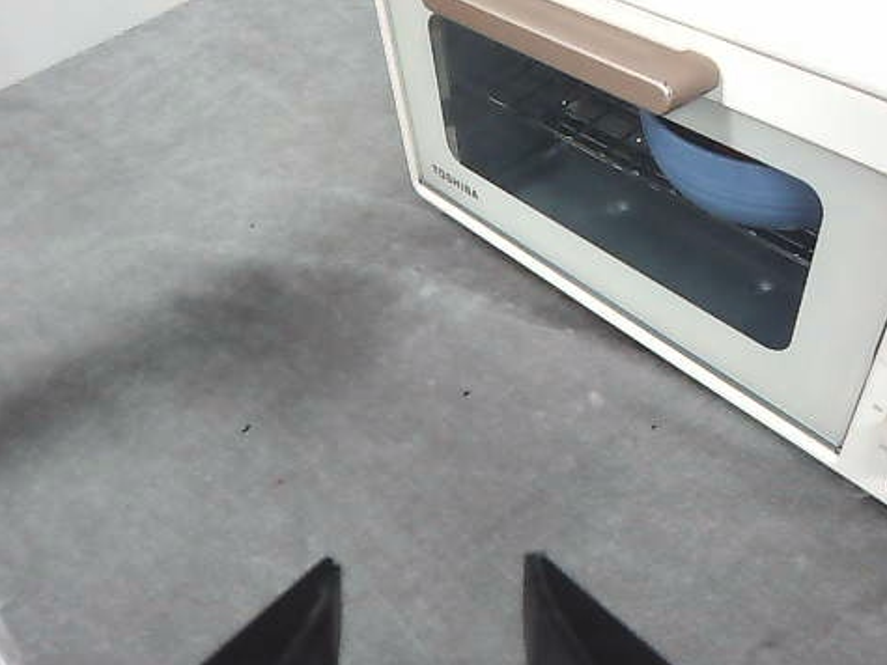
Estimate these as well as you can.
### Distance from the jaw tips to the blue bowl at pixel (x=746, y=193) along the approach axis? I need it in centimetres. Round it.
about 23 centimeters

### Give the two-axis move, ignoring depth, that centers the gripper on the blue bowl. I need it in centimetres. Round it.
right by 12 centimeters; up by 2 centimeters

